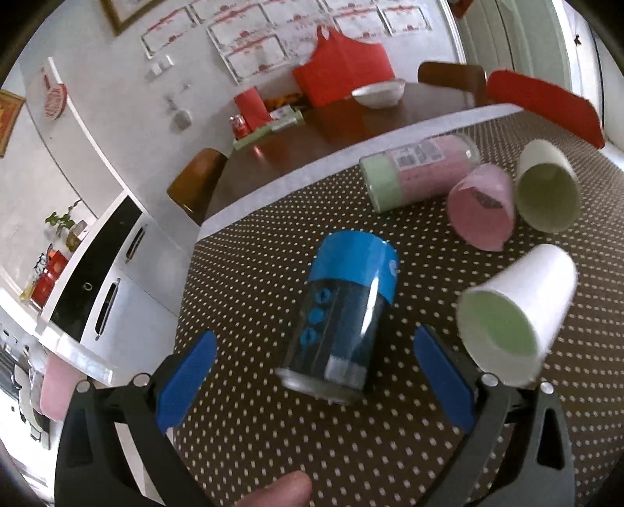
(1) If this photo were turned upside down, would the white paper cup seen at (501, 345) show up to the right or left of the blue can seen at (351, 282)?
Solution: Left.
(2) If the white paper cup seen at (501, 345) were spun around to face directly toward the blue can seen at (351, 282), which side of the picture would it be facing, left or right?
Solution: Left.
